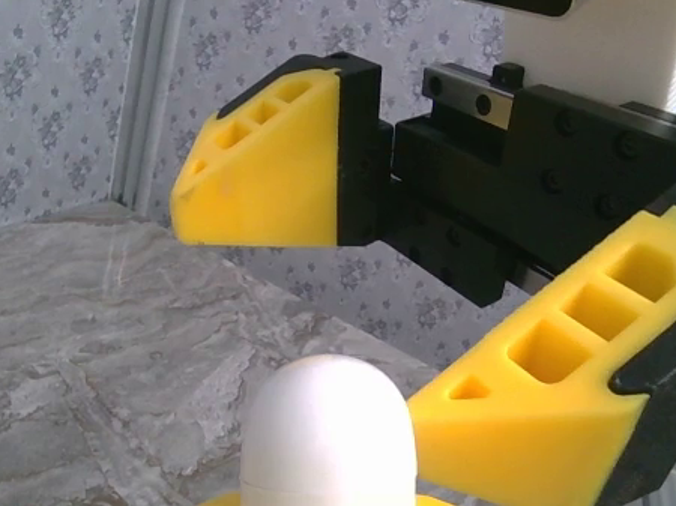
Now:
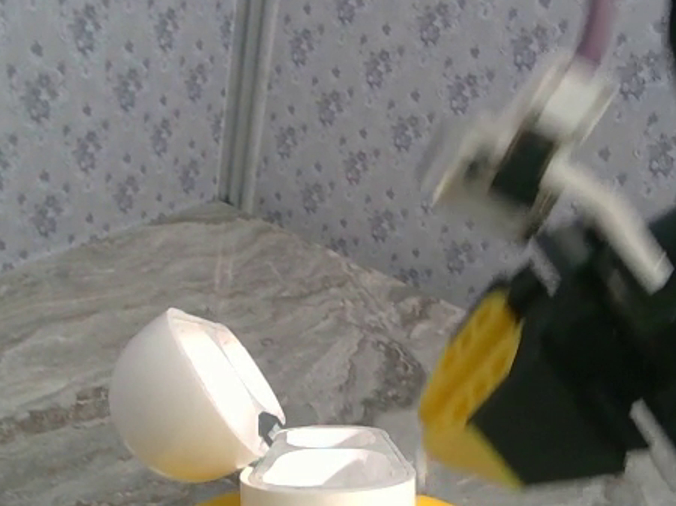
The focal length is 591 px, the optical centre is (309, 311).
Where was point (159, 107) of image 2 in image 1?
[50, 98]
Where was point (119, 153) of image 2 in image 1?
[2, 144]
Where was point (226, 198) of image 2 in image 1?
[119, 199]
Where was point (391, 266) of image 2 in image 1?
[286, 279]
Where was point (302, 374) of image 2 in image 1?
[191, 390]
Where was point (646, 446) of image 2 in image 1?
moved
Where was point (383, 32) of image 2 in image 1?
[289, 46]
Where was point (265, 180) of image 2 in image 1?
[161, 183]
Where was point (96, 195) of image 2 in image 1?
out of view
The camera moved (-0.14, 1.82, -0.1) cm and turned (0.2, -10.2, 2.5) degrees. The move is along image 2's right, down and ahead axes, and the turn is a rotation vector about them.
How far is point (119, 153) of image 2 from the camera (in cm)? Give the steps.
Match in image 1: (2, 144)
Lens distortion: small
With the camera's turn undone = (2, 144) rotated by (-0.2, 10.2, -2.5) degrees = (119, 168)
Disparity in y = 168 - 153 = 15 px
Pixels from centre = 168 - 311 = -143 px
Depth = (focal length * move down - pixels from centre * move ahead) / disparity = (591 * 1.82 - (-143) * (-0.1)) / 15 = (1075.62 - 14.3) / 15 = 1061.32 / 15 = 70.8 cm
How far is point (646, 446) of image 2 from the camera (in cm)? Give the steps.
Match in image 1: it moved, so can't triangulate
Depth by eye ~ 17.7 cm
